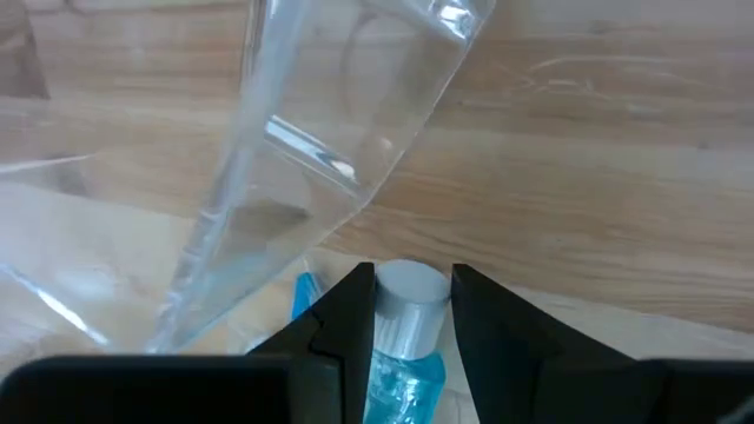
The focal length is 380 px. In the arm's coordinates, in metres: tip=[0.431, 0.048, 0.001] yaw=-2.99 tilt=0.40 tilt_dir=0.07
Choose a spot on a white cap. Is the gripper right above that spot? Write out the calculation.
White cap: at (412, 284)
Spot straight below the gripper: (414, 277)
Error right in the picture ~ 0.001 m
Error up in the picture ~ 0.000 m
Picture right, in the arm's axes = (cos(yaw), sin(yaw)) = (cos(-2.99), sin(-2.99)) = (-0.989, -0.151)
Picture up, in the arm's axes = (-sin(yaw), cos(yaw)) = (0.151, -0.989)
Move = error right * picture right + error up * picture up = 0.001 * (-0.989, -0.151) + 0.000 * (0.151, -0.989) = (-0.001, 0.000) m
New position = tip + move = (0.431, 0.048) + (-0.001, 0.000) = (0.430, 0.048) m
Length of the move = sqrt((-0.001)**2 + 0.000**2) = 0.001 m
Lined up (within 0.02 m)? 0.001 < 0.02, so yes
